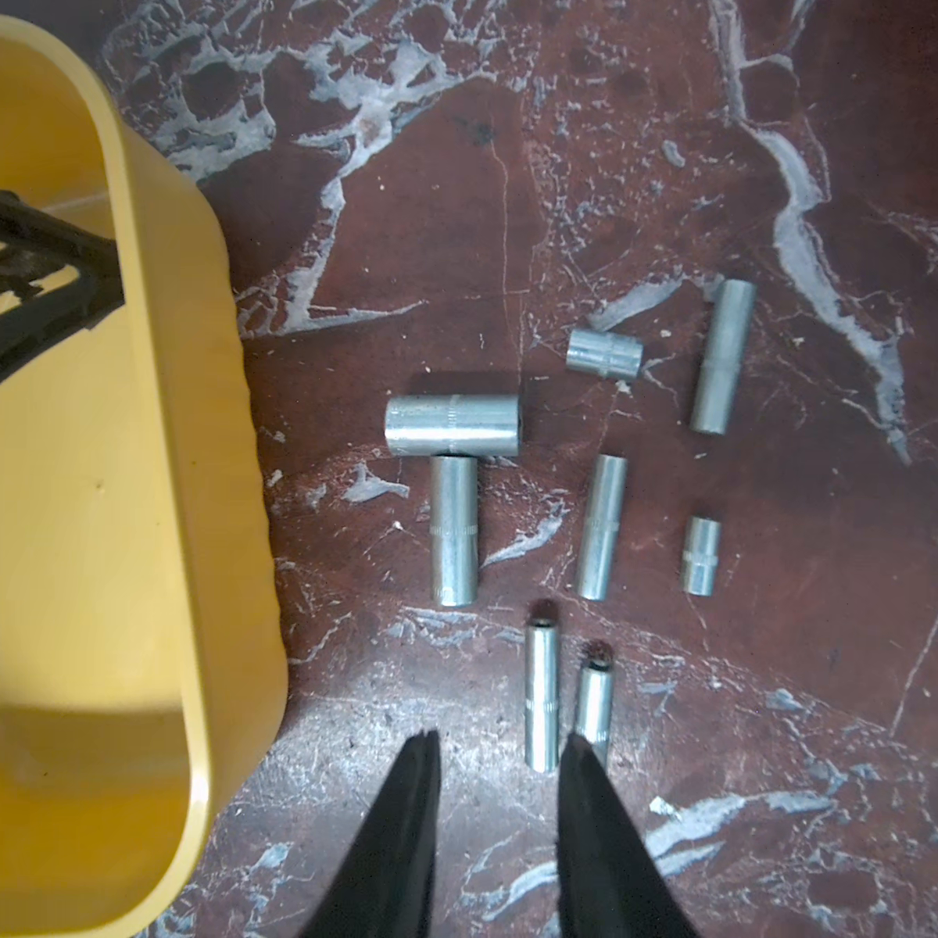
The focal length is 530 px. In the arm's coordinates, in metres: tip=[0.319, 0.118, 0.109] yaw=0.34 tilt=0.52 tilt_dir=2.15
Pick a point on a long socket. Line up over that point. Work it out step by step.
Long socket: at (736, 295)
Spot straight below the gripper: (530, 627)
Offset right in the image ≈ 0.067 m
Offset up in the image ≈ 0.106 m
Image right, in the arm's axes = (cos(yaw), sin(yaw)) = (cos(0.34), sin(0.34)) = (0.943, 0.333)
Image up, in the arm's axes = (-sin(yaw), cos(yaw)) = (-0.333, 0.943)
Move = offset right × image right + offset up × image up = 0.067 × (0.943, 0.333) + 0.106 × (-0.333, 0.943) = (0.028, 0.122) m
New position = tip + move = (0.319, 0.118) + (0.028, 0.122) = (0.347, 0.240) m
Length of the move = √(0.028² + 0.122²) = 0.125 m
Lined up before moving (within 0.02 m)? 0.125 ≥ 0.02, so no
